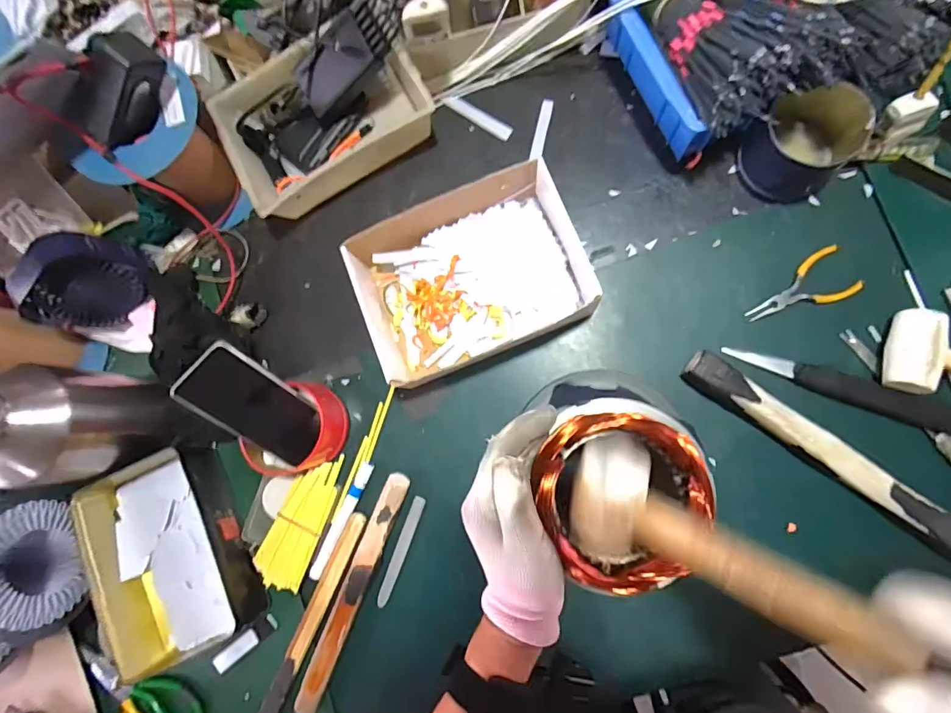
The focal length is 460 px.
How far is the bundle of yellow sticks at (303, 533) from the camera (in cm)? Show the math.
Edges: (340, 457), (281, 590)
Real size ~ 16.9 cm
Apparent size = sqrt((340 - 281)**2 + (590 - 457)**2) = 145 px
Distance from the camera = focal length * real size / apparent size = 460 * 16.9 / 145 = 53.6 cm
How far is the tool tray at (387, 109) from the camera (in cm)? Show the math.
Edges: (232, 166), (411, 58)
Real size ~ 26.1 cm
Apparent size = sqrt((411 - 232)**2 + (166 - 58)**2) = 209 px
Distance from the camera = focal length * real size / apparent size = 460 * 26.1 / 209 = 57.4 cm
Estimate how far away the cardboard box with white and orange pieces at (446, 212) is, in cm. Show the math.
Edges: (362, 316), (575, 228)
Real size ~ 26.5 cm
Apparent size = sqrt((575 - 362)**2 + (316 - 228)**2) = 230 px
Distance from the camera = focal length * real size / apparent size = 460 * 26.5 / 230 = 53.0 cm
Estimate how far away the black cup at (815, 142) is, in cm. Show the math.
Edges: (747, 190), (860, 88)
Real size ~ 16.2 cm
Apparent size = sqrt((860 - 747)**2 + (190 - 88)**2) = 152 px
Distance from the camera = focal length * real size / apparent size = 460 * 16.2 / 152 = 49.0 cm
